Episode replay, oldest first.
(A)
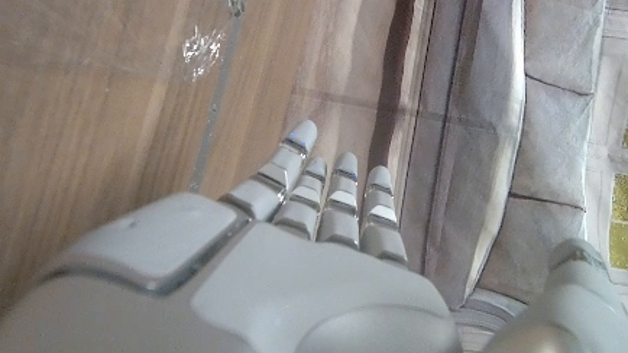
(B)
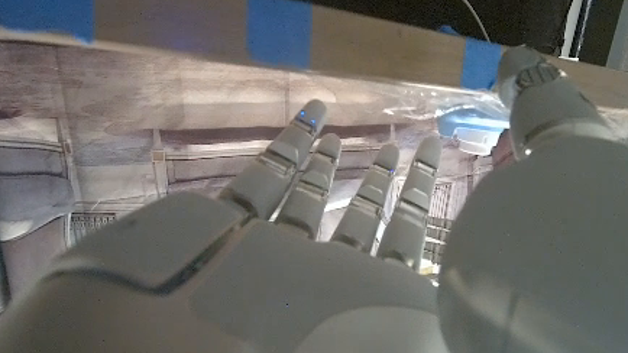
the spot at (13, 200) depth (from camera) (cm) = 78.9
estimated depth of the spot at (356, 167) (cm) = 93.6
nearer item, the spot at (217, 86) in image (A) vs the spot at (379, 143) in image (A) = spot at (217, 86) in image (A)
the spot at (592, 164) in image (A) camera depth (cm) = 49.2
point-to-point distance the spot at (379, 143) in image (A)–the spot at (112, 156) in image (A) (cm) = 40.4
